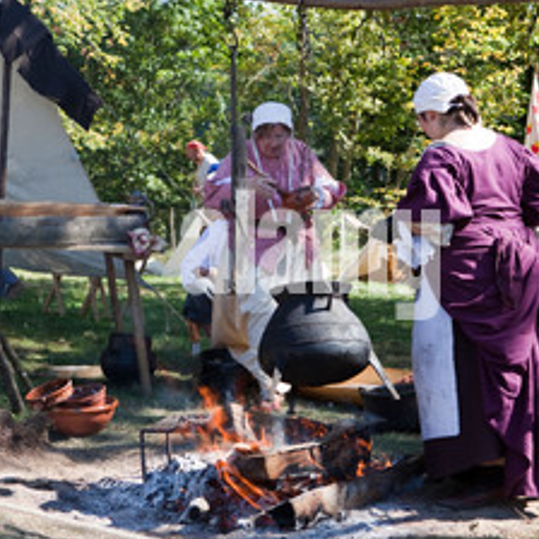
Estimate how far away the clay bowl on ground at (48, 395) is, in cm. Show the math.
Endpoints: (25, 402), (72, 383)
True size: about 27.9 cm
Size in pixels = sqrt((72 - 25)^2 + (402 - 383)^2) = 51 px
Focal length: about 1020 px
Depth = focal length * true size / size in pixels = 1020 * 27.9 / 51 = 558.0 cm
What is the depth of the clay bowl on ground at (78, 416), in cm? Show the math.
Endpoints: (46, 418), (118, 405)
True size: about 39.5 cm
Size in pixels = sqrt((118 - 46)^2 + (418 - 405)^2) = 73 px
Depth = focal length * true size / size in pixels = 1020 * 39.5 / 73 = 551.9 cm
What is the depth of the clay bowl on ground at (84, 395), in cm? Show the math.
Endpoints: (57, 402), (106, 398)
True size: about 26.7 cm
Size in pixels = sqrt((106 - 57)^2 + (402 - 398)^2) = 49 px
Depth = focal length * true size / size in pixels = 1020 * 26.7 / 49 = 555.8 cm
